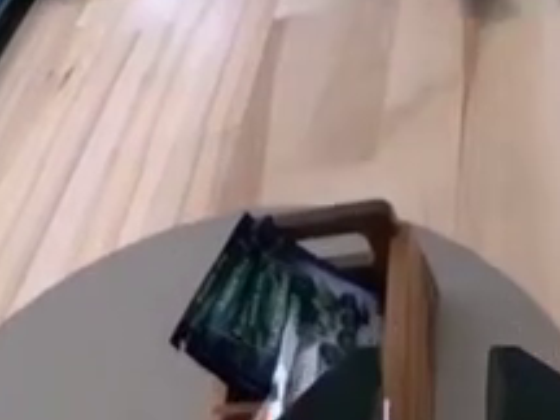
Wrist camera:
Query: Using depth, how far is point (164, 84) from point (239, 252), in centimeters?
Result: Somewhere around 27.4 centimeters.
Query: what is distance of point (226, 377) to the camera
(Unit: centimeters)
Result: Its depth is about 31.9 centimeters.
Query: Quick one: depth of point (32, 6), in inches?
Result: Around 29.3 inches.
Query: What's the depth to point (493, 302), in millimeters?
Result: Roughly 365 millimeters.
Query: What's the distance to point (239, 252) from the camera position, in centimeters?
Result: Approximately 33.9 centimeters.
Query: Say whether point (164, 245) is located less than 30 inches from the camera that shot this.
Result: yes
